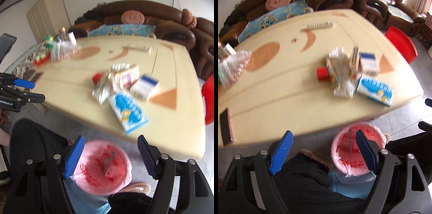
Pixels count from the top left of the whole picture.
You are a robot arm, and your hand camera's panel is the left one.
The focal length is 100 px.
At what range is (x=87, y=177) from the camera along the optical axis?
0.417 m

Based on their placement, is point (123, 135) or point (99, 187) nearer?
point (123, 135)

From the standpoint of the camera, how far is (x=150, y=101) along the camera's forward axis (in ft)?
0.908

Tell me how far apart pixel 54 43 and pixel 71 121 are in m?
0.662

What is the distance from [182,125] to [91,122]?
0.256m

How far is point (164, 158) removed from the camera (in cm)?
6.8

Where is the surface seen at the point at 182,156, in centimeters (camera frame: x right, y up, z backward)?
(18.9, -12.2, -17.7)

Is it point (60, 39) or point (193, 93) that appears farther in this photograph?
point (60, 39)

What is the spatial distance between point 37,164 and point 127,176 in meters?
0.360

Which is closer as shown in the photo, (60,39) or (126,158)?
(126,158)

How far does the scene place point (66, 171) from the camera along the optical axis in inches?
2.51

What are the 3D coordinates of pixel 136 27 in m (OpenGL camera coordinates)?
(0.363, 1.019, -0.960)

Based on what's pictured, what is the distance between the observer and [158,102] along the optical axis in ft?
0.880

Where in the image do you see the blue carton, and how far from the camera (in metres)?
[128, 112], 0.241 metres

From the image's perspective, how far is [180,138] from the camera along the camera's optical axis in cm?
19.5

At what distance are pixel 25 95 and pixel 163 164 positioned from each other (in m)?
0.204

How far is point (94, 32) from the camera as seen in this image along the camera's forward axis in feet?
3.803
